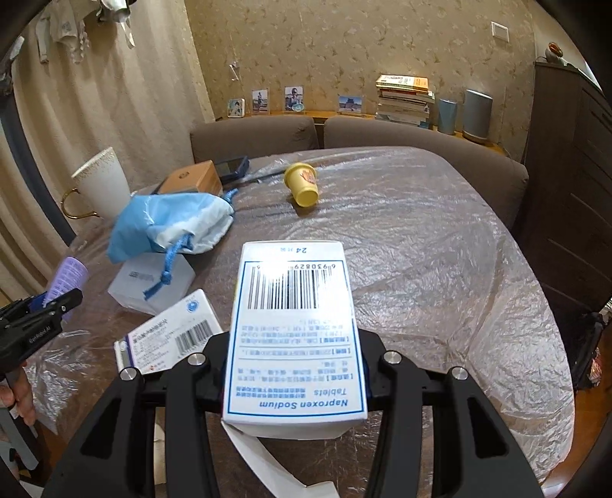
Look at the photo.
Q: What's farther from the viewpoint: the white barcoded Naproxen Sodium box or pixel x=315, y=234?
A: pixel x=315, y=234
